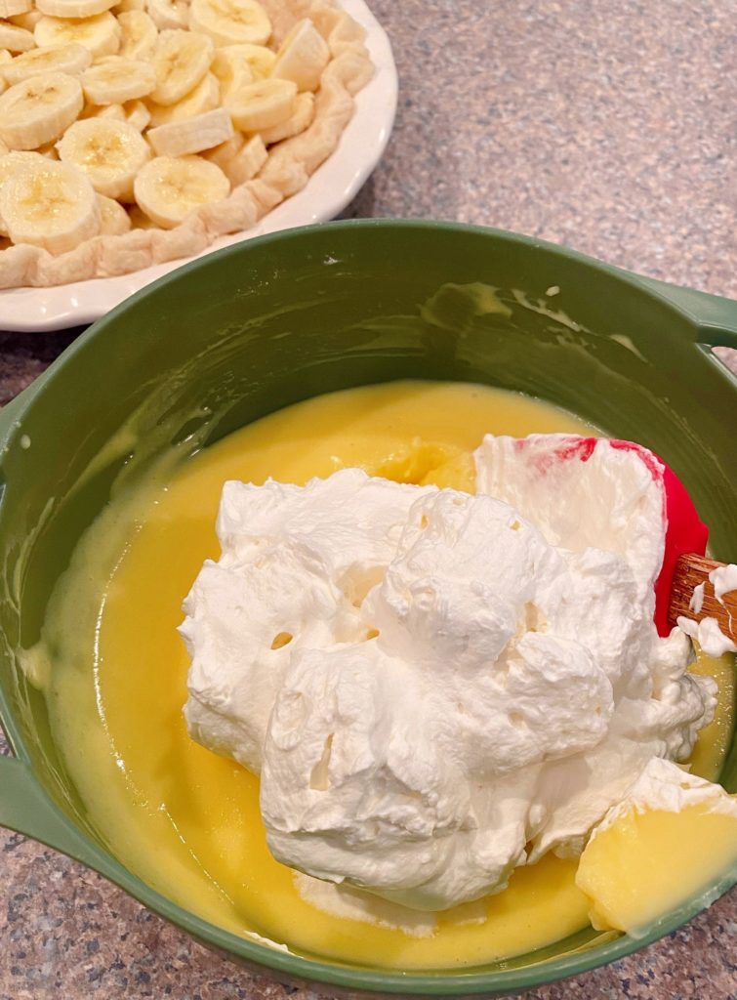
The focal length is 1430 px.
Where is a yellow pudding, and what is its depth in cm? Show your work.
Location: (151, 662)
Endpoints: (246, 427), (291, 947)
Apparent span = sqrt((291 - 246)**2 + (947 - 427)**2) = 522 px
Physical span ~ 14.6 cm
Depth = focal length * physical span / apparent span = 1430 * 14.6 / 522 = 40.0 cm
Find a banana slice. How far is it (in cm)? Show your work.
Location: (178, 188)
Endpoints: (135, 197), (226, 177)
Apparent span = sqrt((226 - 135)**2 + (197 - 177)**2) = 93 px
Physical span ~ 3.3 cm
Depth = focal length * physical span / apparent span = 1430 * 3.3 / 93 = 50.7 cm
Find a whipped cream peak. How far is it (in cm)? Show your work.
Location: (441, 663)
Endpoints: (189, 719), (677, 631)
Apparent span = sqrt((677 - 189)**2 + (719 - 631)**2) = 496 px
Physical span ~ 11.9 cm
Depth = focal length * physical span / apparent span = 1430 * 11.9 / 496 = 34.3 cm
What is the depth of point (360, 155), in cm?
49.7
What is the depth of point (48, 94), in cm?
52.1
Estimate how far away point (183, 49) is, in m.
0.541
